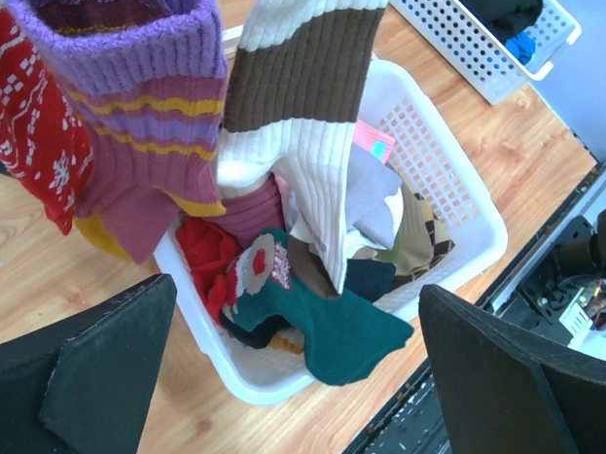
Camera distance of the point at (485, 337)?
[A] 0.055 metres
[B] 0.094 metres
B
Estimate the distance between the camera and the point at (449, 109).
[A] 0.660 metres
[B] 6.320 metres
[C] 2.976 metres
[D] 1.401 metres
A
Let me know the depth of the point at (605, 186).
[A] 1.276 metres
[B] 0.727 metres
B
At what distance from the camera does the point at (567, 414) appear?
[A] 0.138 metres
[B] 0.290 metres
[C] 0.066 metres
C
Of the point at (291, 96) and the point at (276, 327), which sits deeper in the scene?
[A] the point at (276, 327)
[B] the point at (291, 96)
A
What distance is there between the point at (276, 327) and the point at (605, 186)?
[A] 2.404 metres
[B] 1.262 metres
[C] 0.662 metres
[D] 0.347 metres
C
